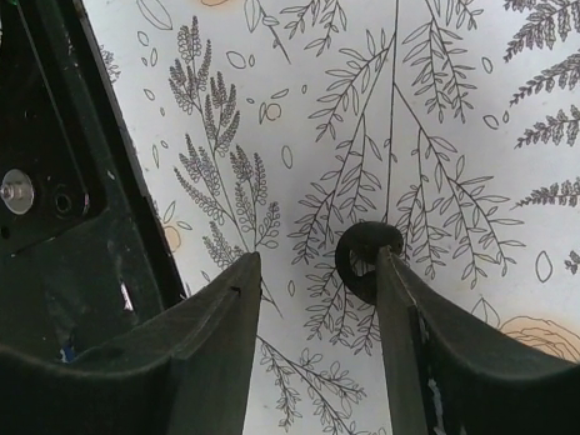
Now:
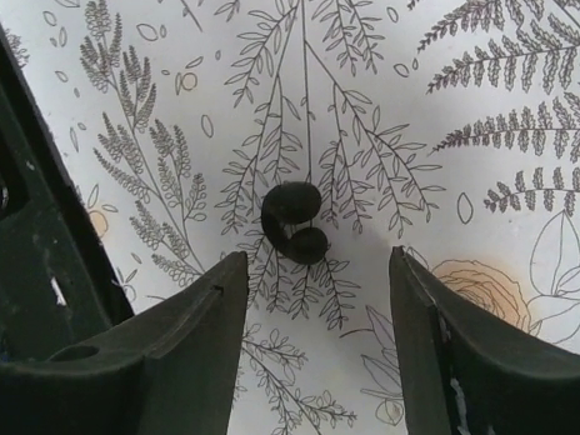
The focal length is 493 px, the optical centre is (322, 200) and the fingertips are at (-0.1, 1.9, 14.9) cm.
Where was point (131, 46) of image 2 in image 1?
[219, 72]
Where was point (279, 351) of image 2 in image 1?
[338, 384]
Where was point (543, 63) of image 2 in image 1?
out of view
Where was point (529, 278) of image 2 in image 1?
out of view
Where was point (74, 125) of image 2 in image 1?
[157, 142]
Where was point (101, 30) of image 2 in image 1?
[191, 54]
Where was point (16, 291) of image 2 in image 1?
[87, 292]
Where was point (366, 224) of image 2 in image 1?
[439, 270]
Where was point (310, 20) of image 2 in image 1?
[401, 63]
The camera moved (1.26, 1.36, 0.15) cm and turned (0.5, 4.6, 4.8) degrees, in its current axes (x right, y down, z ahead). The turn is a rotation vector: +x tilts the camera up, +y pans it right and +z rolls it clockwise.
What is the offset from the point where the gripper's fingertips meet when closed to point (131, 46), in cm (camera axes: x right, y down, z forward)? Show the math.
In image 1: (219, 72)
Lens distortion: small
Without the rotation = (219, 72) rotated by (-0.5, -4.6, -4.8) degrees = (167, 85)
Disparity in y = 85 - 46 = 39 px
Pixels from centre = 85 - 200 = -115 px
Depth = (focal length * move down - pixels from centre * move ahead) / disparity = (493 * 1.36 - (-115) * 0.15) / 39 = (670.48 - (-17.25)) / 39 = 687.73 / 39 = 17.6 cm
Right of the camera = (x - centre x) * depth / focal length = (131 - 322) * 17.6 / 493 = -6.8 cm
Down from the camera = (y - centre y) * depth / focal length = (46 - 200) * 17.6 / 493 = -5.5 cm
From the fingertips = (right, down, depth) - fingertips = (-6.8, -5.5, 17.6) - (-0.1, 1.9, 14.9) = (-6.7, -7.4, 2.7) cm
Between the fingers? no
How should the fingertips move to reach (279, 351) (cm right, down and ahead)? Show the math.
In image 1: (338, 384)
Lens distortion: small
Without the rotation = (338, 384) rotated by (-0.5, -4.6, -4.8) degrees = (314, 388)
Disparity in y = 388 - 351 = 37 px
Pixels from centre = 388 - 200 = 188 px
Depth = (focal length * move down - pixels from centre * move ahead) / disparity = (493 * 1.36 - 188 * 0.15) / 37 = (670.48 - 28.2) / 37 = 642.28 / 37 = 17.4 cm
Right of the camera = (x - centre x) * depth / focal length = (279 - 322) * 17.4 / 493 = -1.5 cm
Down from the camera = (y - centre y) * depth / focal length = (351 - 200) * 17.4 / 493 = 5.3 cm
From the fingertips = (right, down, depth) - fingertips = (-1.5, 5.3, 17.4) - (-0.1, 1.9, 14.9) = (-1.4, 3.4, 2.5) cm
Between the fingers? no
